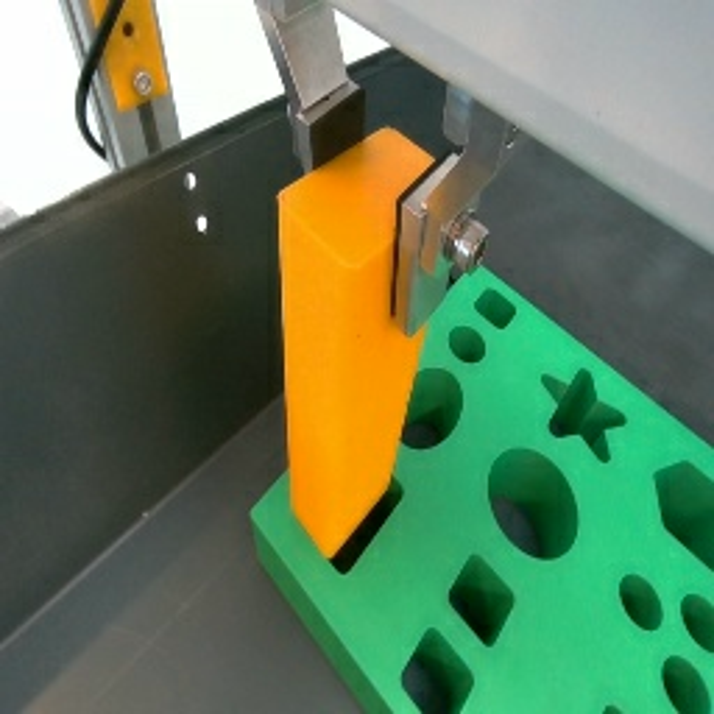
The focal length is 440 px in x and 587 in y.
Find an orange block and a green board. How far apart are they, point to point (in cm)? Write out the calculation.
Orange block: pixel (350, 369), depth ≈ 13.5 cm
Green board: pixel (542, 539), depth ≈ 28.4 cm
Difference across the image ≈ 15.4 cm
Depth difference = 28.4 - 13.5 = 14.9 cm
Straight-line distance = √(difference across the image² + depth difference²) = √(15.4² + 14.9²) = 21.4 cm
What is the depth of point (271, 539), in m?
0.23
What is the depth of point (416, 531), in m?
0.24
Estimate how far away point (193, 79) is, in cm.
34.7
